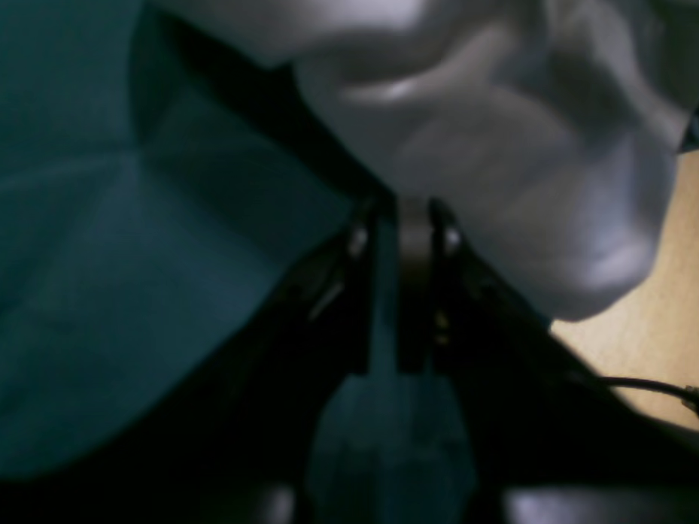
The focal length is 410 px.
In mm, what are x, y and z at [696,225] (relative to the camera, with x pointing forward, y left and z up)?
(1150, -1085, 116)

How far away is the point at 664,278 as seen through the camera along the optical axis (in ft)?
3.660

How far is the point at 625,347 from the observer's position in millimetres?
1078

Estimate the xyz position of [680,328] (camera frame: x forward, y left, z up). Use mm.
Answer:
(1130, -1012, -206)

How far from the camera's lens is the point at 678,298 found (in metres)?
1.130

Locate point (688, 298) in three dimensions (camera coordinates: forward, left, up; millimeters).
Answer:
(1140, -1050, -114)

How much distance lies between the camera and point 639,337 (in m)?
1.091

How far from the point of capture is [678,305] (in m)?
1.130

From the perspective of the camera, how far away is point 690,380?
3.729 feet

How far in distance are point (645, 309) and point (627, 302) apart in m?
0.078

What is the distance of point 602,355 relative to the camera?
1.057 metres

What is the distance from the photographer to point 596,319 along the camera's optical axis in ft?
3.462

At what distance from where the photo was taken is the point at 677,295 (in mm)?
1128
